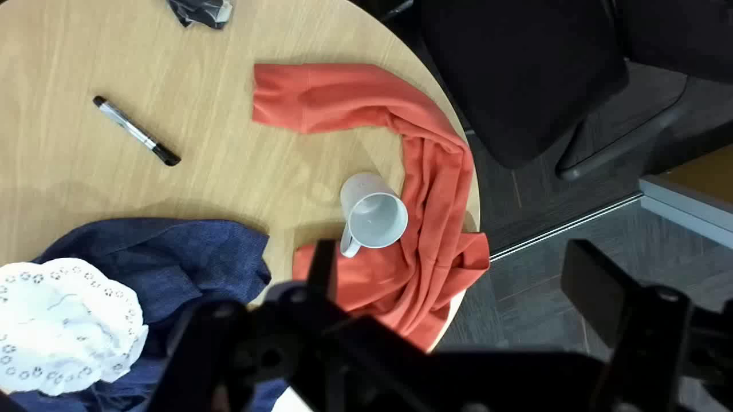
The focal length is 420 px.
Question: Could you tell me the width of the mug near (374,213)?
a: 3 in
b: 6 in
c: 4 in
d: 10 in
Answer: c

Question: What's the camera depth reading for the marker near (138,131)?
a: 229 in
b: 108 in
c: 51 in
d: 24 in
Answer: d

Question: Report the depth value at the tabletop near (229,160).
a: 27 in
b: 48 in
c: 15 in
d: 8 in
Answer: a

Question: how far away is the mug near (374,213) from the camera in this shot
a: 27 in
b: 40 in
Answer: a

